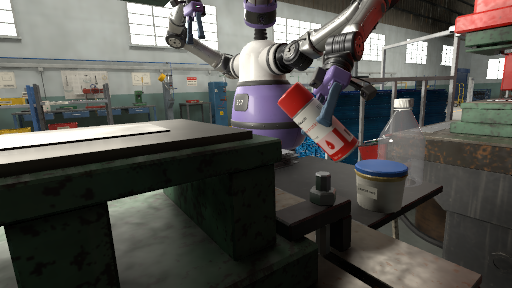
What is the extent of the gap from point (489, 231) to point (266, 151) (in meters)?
1.16

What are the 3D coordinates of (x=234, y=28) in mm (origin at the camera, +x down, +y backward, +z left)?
(-3527, -8058, 657)

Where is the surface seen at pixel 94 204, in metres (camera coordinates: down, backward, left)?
(0.037, -0.163, 0.100)

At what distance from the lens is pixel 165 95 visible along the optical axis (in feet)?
22.43

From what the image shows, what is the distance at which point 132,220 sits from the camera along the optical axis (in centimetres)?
32.7

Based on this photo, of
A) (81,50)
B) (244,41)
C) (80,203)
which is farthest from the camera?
(244,41)

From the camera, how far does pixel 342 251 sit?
0.32 metres

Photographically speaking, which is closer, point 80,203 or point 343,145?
point 80,203

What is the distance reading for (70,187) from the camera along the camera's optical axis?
0.502ft

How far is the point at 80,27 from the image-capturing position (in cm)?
588.5

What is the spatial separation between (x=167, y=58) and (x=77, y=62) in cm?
204.0

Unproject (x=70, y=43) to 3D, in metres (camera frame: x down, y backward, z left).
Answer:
(-2.217, -5.821, 4.092)

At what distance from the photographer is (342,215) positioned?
0.31 meters

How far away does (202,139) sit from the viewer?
21.8 cm

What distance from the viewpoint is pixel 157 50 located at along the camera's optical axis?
6875mm

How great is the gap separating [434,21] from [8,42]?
760.41 inches

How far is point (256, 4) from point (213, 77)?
23.016 feet

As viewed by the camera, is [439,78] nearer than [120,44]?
Yes

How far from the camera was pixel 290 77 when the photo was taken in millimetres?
9608

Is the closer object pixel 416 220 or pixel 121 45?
pixel 416 220

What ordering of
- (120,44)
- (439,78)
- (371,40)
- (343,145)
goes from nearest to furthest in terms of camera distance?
(343,145), (439,78), (120,44), (371,40)

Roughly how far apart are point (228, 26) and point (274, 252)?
336.37 inches

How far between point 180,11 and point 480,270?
1563 mm
